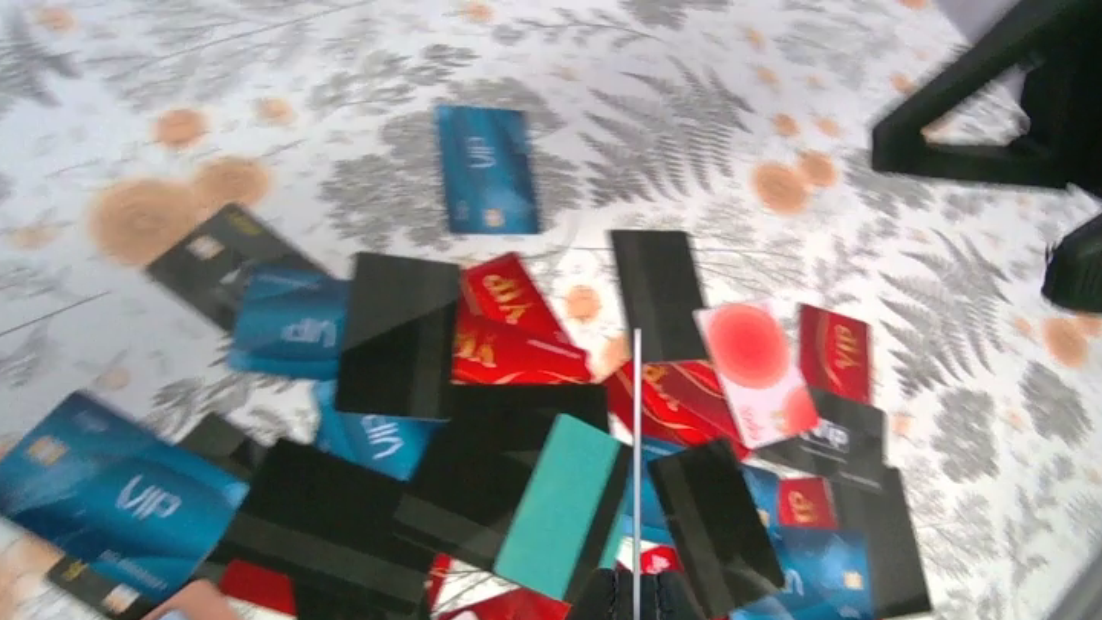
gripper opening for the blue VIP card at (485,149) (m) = 0.050
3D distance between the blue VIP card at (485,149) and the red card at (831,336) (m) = 0.240
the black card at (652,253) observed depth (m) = 0.396
